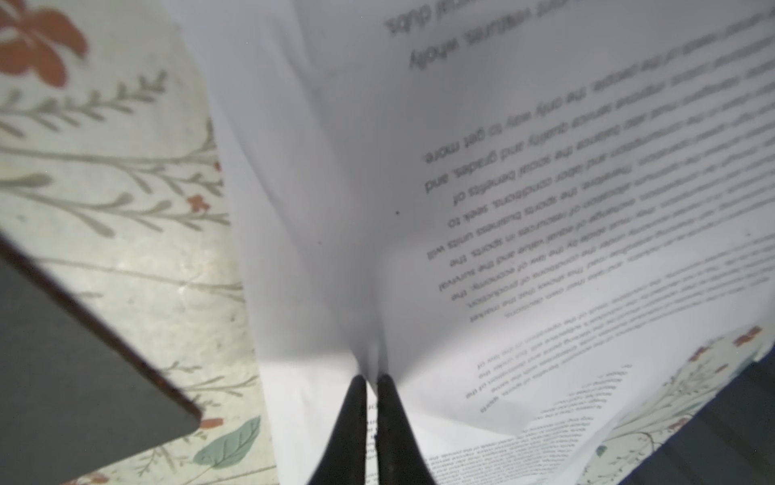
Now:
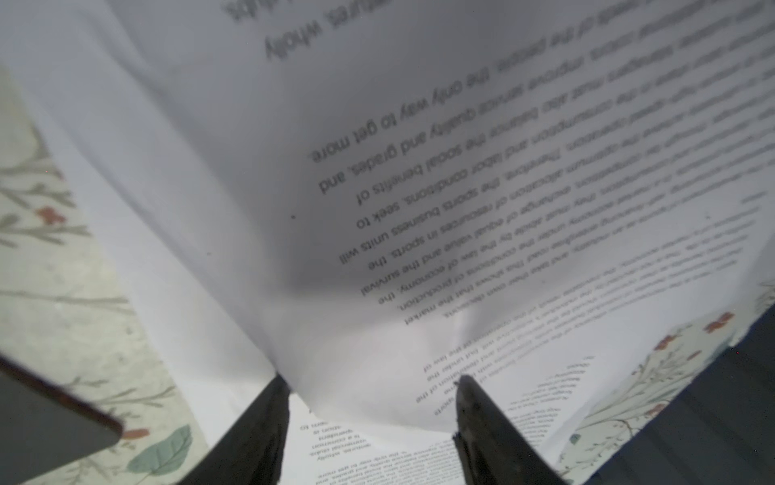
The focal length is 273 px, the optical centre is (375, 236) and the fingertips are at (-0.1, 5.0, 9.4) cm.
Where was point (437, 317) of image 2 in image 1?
[498, 317]
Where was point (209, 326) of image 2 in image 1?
[303, 317]
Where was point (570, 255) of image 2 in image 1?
[624, 264]
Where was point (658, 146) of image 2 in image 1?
[715, 166]
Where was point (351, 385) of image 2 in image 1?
[413, 382]
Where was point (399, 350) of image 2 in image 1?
[459, 347]
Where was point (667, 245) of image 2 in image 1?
[709, 260]
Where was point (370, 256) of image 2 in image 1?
[453, 254]
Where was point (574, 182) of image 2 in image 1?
[639, 195]
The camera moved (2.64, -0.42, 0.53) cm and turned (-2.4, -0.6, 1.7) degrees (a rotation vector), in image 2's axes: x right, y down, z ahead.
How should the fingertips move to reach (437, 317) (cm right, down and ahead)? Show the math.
Match in image 1: (498, 317)
Lens distortion: small
Corrected for the turn = (498, 317) rotated by (2.4, 0.6, -1.7) degrees = (502, 301)
Disparity in x = 502 − 437 = 65 px
Pixels from centre = 502 − 375 = 127 px
Depth = (focal length × move right − pixels from centre × move ahead) / disparity = (273 × 2.64 − 127 × 0.53) / 65 = (720.72 − 67.31) / 65 = 653.41 / 65 = 10.1 cm
Right of the camera ≈ 2.3 cm
Down from the camera ≈ 2.8 cm
From the fingertips = (right, down, depth) − fingertips = (2.3, 2.8, 10.1) − (-0.1, 5.0, 9.4) = (2.4, -2.2, 0.7) cm
If I closed now, would that point be between the fingertips? no
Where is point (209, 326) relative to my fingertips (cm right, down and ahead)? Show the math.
Match in image 1: (303, 317)
Lens distortion: small
Corrected for the turn = (303, 317) rotated by (2.4, 0.6, -1.7) degrees = (309, 307)
Disparity in x = 309 − 209 = 100 px
Pixels from centre = 309 − 375 = -66 px
Depth = (focal length × move right − pixels from centre × move ahead) / disparity = (273 × 2.64 − (-66) × 0.53) / 100 = (720.72 − (-34.98)) / 100 = 755.7 / 100 = 7.6 cm
Right of the camera ≈ -4.6 cm
Down from the camera ≈ 2.3 cm
From the fingertips = (right, down, depth) − fingertips = (-4.6, 2.3, 7.6) − (-0.1, 5.0, 9.4) = (-4.5, -2.7, -1.8) cm
If I closed now, would that point be between the fingertips? no
